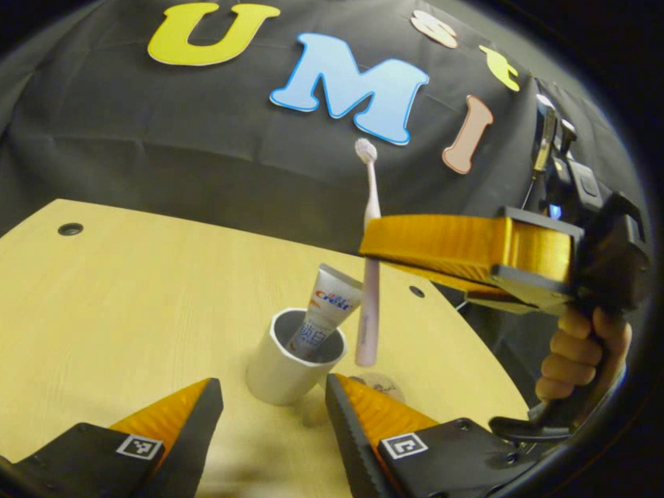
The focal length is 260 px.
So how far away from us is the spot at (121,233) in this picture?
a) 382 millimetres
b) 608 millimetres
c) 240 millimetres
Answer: a)
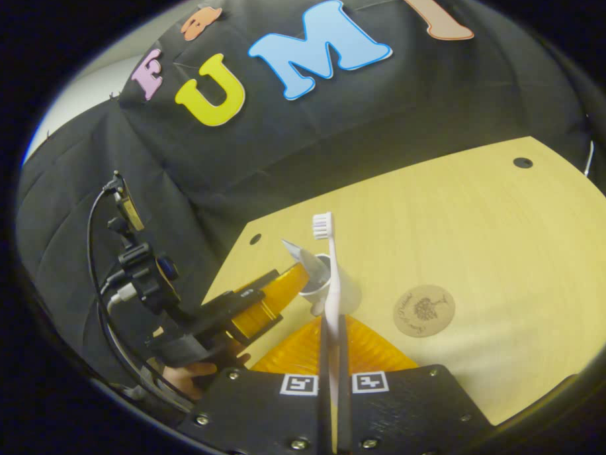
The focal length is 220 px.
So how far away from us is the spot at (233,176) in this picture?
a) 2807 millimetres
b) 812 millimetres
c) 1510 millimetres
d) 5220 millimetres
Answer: b)
